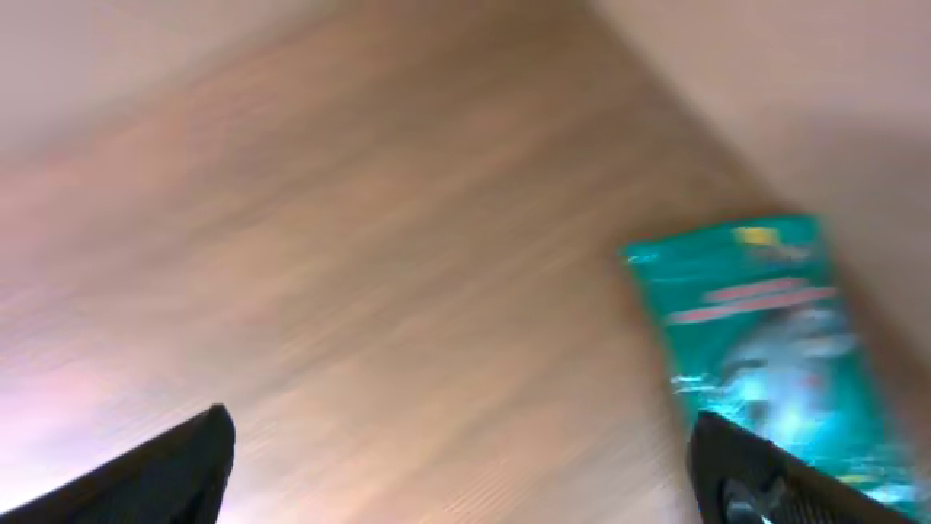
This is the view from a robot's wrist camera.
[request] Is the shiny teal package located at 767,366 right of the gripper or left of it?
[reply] Easy: right.
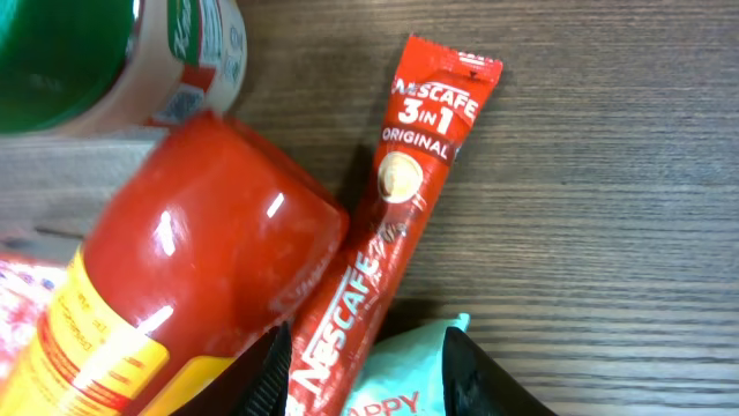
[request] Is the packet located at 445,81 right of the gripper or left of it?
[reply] Easy: right.
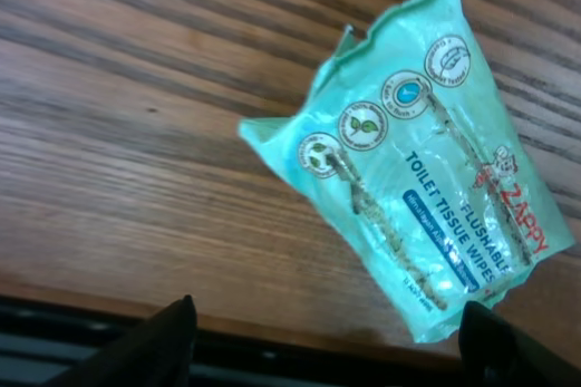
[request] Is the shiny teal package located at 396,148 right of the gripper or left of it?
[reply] Easy: right.
